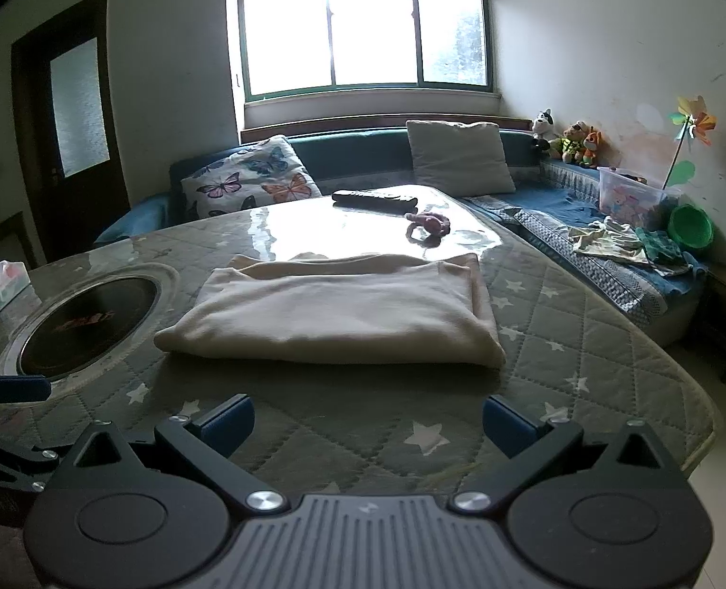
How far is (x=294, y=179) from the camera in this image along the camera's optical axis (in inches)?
65.47

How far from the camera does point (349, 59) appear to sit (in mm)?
2362

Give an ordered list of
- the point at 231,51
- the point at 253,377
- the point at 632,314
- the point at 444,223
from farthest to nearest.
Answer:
the point at 231,51 > the point at 632,314 > the point at 444,223 > the point at 253,377

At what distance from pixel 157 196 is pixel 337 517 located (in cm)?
205.2

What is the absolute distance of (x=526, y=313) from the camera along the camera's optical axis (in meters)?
0.303

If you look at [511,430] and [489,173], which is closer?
[511,430]

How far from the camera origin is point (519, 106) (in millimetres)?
2328

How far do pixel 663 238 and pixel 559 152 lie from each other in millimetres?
1093

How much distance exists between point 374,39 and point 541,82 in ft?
4.393

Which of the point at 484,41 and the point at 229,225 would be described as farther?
the point at 484,41

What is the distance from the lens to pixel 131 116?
1.596 metres

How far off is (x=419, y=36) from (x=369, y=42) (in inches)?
16.86

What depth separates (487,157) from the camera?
188.0cm

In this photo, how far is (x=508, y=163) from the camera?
200.0 cm

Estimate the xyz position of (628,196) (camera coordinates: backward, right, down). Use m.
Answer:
(-1.289, 1.261, -0.491)

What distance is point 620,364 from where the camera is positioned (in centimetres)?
22.9

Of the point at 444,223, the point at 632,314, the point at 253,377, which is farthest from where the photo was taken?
the point at 632,314

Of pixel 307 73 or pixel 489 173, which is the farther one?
pixel 307 73

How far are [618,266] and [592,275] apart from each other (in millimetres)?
112

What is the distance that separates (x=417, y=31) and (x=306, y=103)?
114.9cm

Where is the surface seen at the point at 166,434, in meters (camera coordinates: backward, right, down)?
(-0.075, -0.051, 0.035)

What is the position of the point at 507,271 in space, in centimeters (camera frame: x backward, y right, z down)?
(-37.7, 16.3, -2.8)

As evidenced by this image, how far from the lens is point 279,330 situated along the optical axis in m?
0.264
